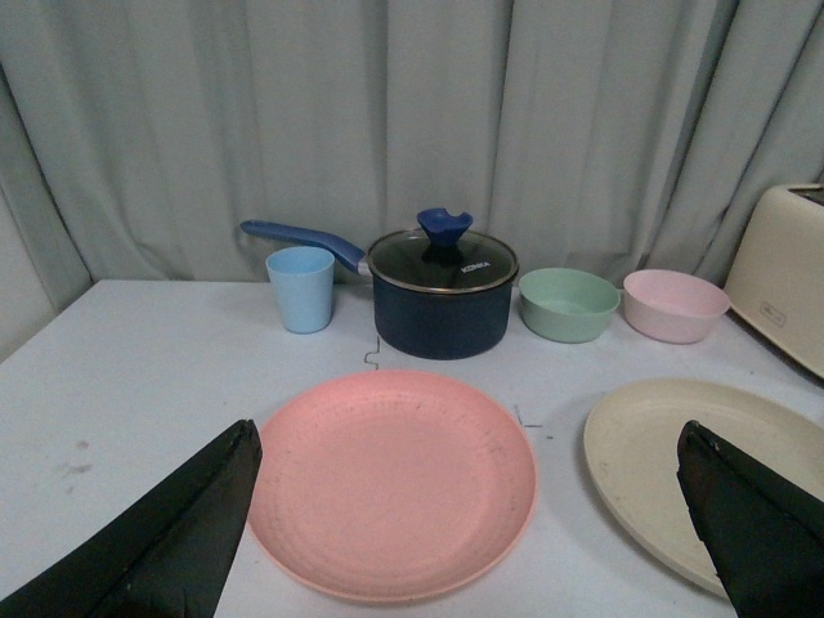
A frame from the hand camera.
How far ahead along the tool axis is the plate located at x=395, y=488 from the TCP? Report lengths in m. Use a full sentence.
Looking down the gripper's axis, the fingertips are behind the plate located at x=395, y=488 by 0.210 meters.

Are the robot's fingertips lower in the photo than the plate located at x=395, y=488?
No.

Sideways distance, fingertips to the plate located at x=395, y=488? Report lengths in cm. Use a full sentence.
Measured left/right from the fingertips, the plate located at x=395, y=488 sits 2.1 centimeters left.

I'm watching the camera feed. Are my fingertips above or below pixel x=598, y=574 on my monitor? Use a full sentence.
In the picture, the fingertips are above pixel x=598, y=574.

